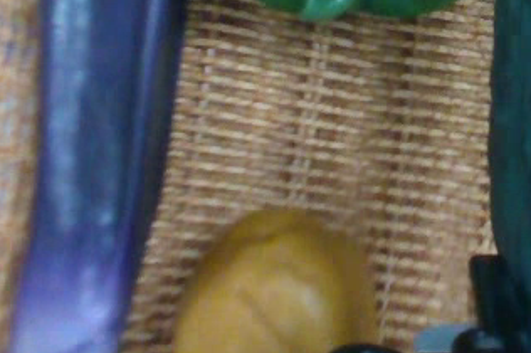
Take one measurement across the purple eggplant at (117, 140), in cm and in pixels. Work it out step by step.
True size ≈ 3.3 cm
Edges: (39, 134), (165, 145)
Size in pixels = √((165 − 39)² + (145 − 134)²) = 126 px
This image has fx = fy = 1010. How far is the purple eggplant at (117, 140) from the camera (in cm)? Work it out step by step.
Depth = focal length × true size / size in pixels = 1010 × 3.3 / 126 = 26.5 cm
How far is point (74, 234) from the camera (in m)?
0.274
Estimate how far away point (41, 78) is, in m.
0.275
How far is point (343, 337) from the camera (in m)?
0.247
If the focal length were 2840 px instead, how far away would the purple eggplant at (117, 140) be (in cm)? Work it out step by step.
Depth = focal length × true size / size in pixels = 2840 × 3.3 / 126 = 74.4 cm
